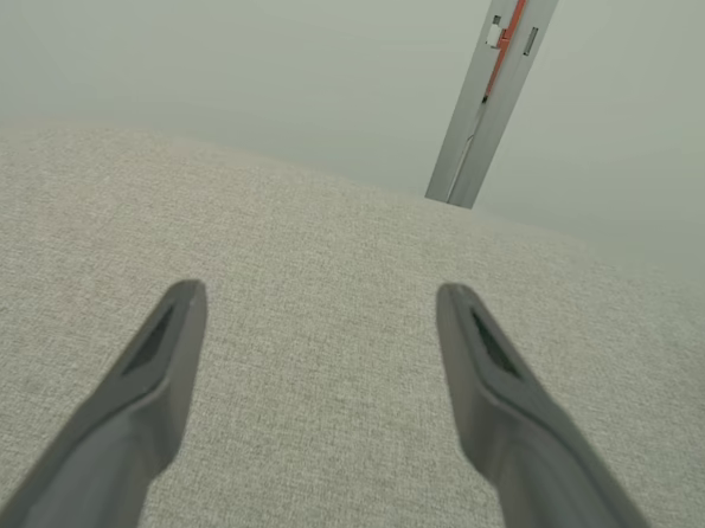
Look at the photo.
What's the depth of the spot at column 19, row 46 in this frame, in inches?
29.7 inches.

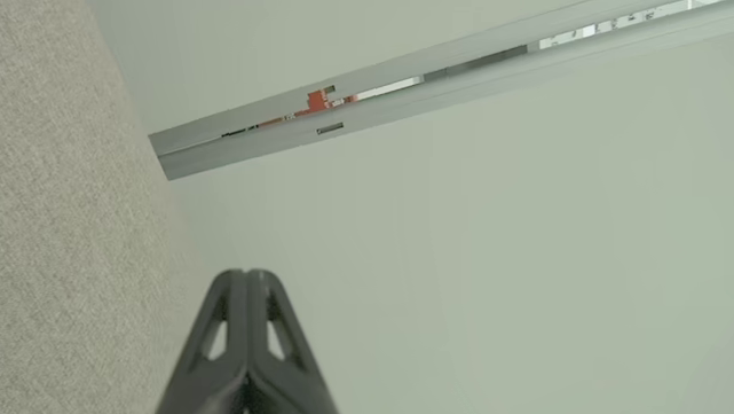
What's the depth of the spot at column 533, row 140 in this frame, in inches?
31.3 inches.

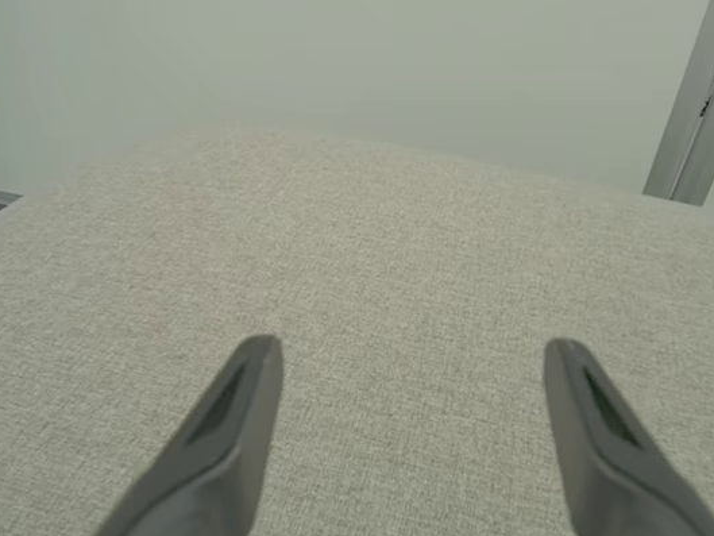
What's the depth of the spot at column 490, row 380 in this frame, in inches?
10.5 inches.

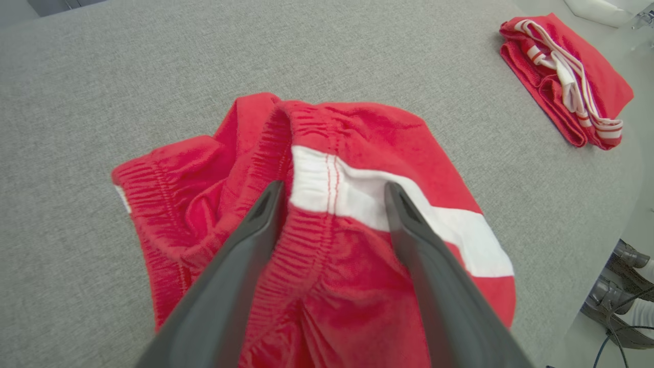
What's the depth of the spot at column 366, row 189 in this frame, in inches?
4.1 inches.

